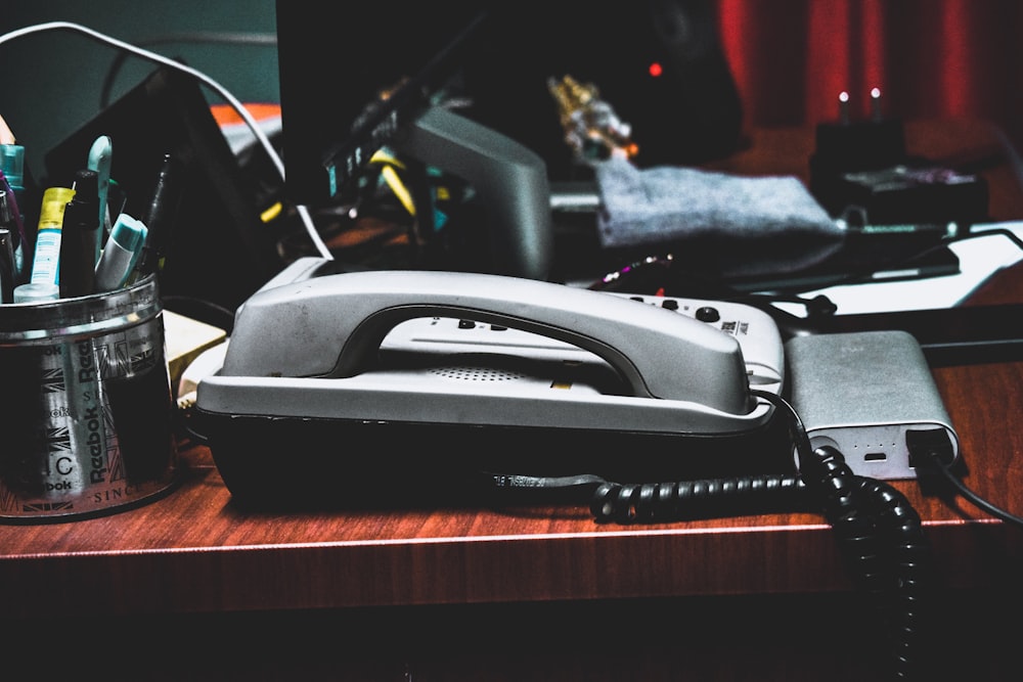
| camera-to-corded desk phone distance | 593 millimetres |
| spatial distance the pen located at x=159, y=218 to the black marker located at x=80, y=237 | 59 millimetres |
| the black marker located at x=80, y=237 distance from viewpoint | 592 millimetres |
